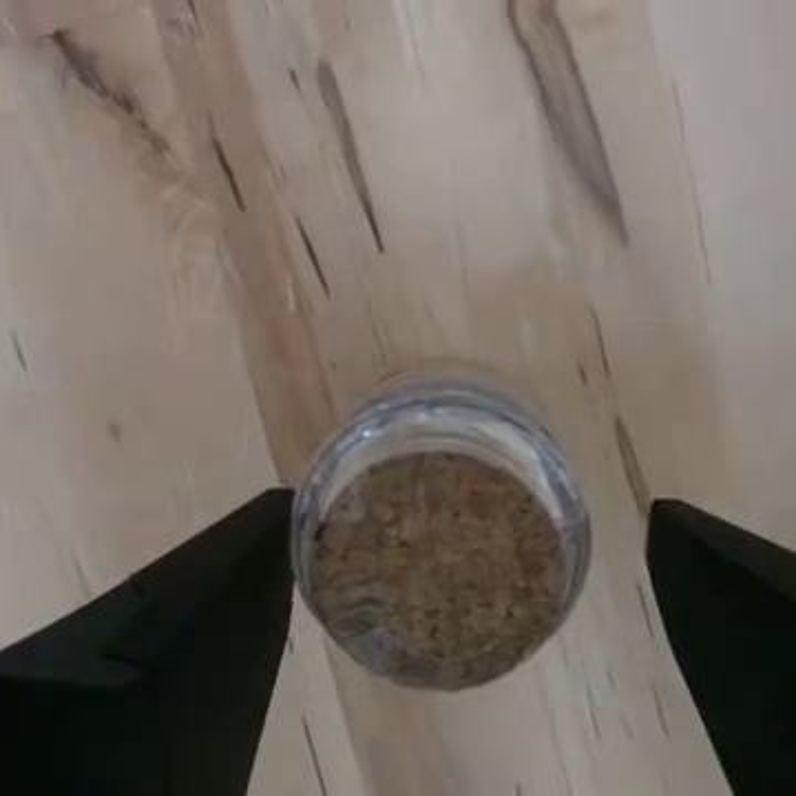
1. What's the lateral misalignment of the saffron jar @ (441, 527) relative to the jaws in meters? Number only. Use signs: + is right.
-0.007
